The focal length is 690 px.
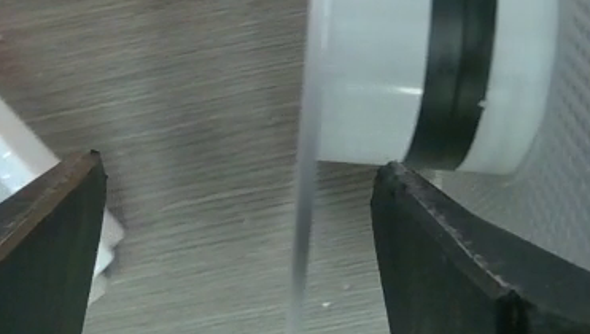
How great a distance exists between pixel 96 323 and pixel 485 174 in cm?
19.7

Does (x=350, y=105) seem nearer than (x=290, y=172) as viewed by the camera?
Yes

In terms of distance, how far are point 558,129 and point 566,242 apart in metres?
0.03

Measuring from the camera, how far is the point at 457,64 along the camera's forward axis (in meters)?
0.18

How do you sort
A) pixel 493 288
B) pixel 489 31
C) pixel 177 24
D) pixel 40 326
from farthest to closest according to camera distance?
pixel 177 24 → pixel 489 31 → pixel 40 326 → pixel 493 288

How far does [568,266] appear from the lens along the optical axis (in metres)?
0.09

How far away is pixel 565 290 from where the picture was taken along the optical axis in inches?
3.21

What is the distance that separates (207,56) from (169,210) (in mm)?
74

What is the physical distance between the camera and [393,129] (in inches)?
7.40

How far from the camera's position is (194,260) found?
321mm

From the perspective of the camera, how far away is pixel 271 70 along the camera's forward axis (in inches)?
12.57

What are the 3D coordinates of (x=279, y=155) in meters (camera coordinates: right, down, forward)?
(-0.008, -0.006, 0.320)

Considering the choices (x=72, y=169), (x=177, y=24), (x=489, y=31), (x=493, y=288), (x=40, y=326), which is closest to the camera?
(x=493, y=288)

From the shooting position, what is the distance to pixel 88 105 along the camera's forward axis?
32.0 cm

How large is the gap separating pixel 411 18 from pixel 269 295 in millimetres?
180

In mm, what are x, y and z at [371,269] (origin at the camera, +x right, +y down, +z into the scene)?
(34, 45, 321)

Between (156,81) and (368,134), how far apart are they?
0.16 metres

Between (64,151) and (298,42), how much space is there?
122mm

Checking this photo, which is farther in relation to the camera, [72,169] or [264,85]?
[264,85]

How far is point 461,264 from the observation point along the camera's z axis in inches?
3.65

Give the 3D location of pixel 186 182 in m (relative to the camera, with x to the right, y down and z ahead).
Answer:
(-0.051, 0.007, 0.320)

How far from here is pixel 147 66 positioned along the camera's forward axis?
12.58 inches

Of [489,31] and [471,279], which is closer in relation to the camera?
[471,279]
